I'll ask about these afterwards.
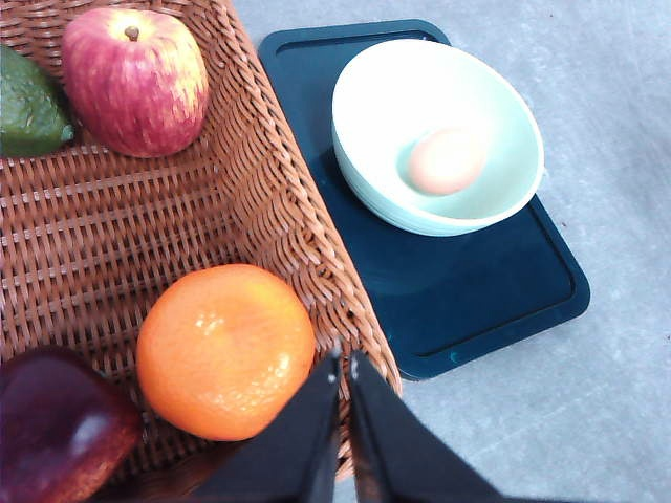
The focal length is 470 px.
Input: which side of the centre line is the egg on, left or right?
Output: Right
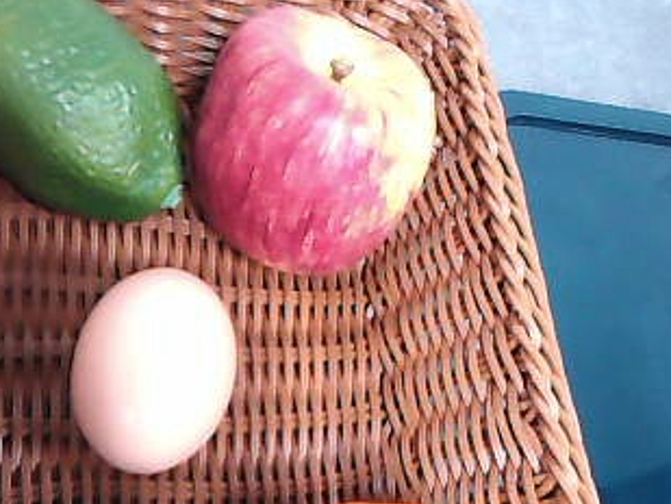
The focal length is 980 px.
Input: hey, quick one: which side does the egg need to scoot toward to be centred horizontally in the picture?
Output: Right
